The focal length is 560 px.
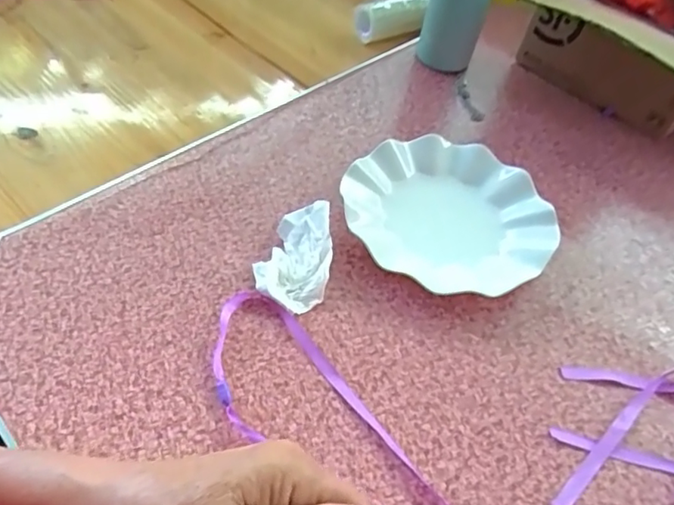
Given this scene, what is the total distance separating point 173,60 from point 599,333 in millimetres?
560

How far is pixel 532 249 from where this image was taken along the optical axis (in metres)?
0.493

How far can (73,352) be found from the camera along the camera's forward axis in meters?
0.400

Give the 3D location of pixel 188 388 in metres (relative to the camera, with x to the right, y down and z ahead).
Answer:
(-0.106, 0.097, 0.395)

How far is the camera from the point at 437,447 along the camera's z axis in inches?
15.54

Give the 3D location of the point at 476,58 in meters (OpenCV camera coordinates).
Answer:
(0.176, -0.246, 0.730)

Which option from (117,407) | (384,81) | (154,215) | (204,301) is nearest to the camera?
(117,407)

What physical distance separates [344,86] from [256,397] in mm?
381

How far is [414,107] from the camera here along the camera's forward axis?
0.626 metres

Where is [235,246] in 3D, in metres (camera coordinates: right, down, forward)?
(-0.088, -0.005, 0.482)

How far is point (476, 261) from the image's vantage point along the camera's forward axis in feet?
1.606

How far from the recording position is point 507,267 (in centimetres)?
48.4

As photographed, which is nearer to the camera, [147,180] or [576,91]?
[147,180]

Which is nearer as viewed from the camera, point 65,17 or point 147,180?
point 147,180

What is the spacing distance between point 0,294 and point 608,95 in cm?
63.9

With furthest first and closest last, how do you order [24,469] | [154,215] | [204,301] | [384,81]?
[384,81] > [154,215] > [204,301] > [24,469]

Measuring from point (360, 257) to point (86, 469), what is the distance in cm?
28.8

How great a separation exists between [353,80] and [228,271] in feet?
0.982

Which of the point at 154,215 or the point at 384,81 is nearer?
the point at 154,215

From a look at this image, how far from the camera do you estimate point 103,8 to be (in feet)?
2.401

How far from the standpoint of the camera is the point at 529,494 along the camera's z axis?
38.4 centimetres

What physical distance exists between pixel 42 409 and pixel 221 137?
0.302m

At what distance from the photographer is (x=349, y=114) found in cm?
61.1
